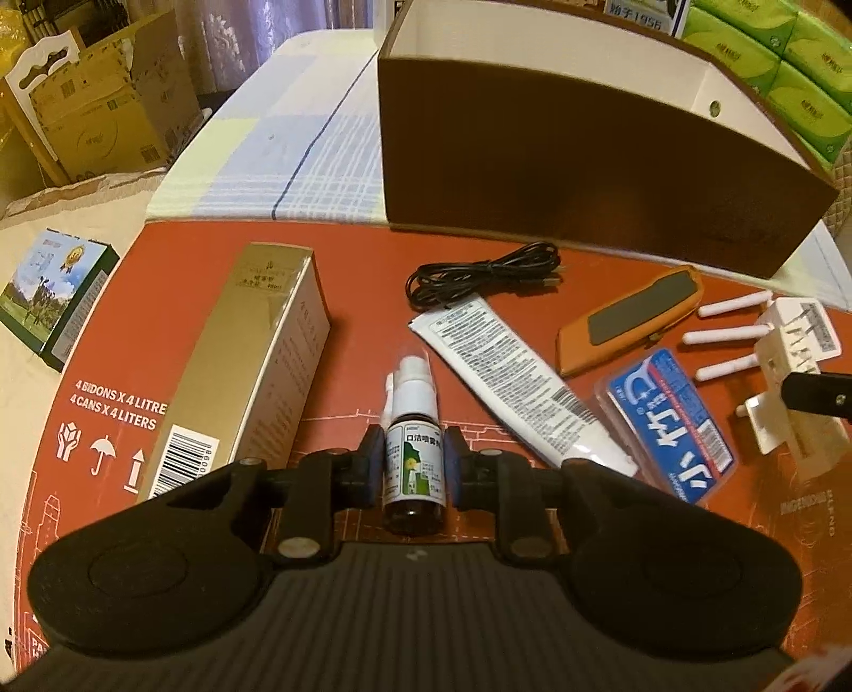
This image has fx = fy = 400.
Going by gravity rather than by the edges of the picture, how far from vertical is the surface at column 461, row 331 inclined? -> 82°
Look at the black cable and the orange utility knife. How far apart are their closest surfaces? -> 3.1 centimetres
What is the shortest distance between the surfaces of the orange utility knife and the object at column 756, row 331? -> 0.9 centimetres
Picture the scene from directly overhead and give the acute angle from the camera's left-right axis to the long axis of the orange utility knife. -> 27°
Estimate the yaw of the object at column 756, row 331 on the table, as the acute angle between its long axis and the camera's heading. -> 84°
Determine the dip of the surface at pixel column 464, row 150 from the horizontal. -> 90°
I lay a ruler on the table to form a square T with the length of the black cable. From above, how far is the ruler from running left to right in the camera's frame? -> 72°
